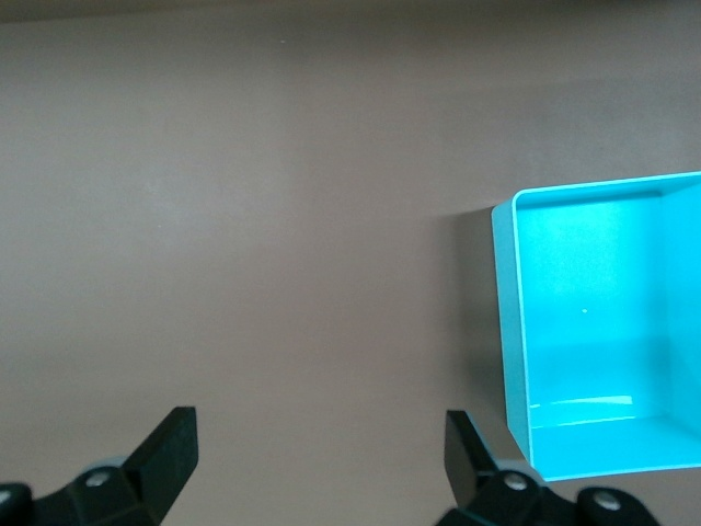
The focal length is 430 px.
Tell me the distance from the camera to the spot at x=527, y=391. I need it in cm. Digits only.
46.3
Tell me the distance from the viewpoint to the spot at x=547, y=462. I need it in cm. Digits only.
48.2
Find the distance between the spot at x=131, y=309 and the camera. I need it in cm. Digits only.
55.3
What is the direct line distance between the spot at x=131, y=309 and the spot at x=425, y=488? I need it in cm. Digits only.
45.6
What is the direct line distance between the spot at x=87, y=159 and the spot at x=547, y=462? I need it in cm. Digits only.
67.4
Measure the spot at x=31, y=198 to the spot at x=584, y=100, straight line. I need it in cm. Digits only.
72.2
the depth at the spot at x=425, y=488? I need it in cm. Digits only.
56.5
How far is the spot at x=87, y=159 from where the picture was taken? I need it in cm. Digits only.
54.1
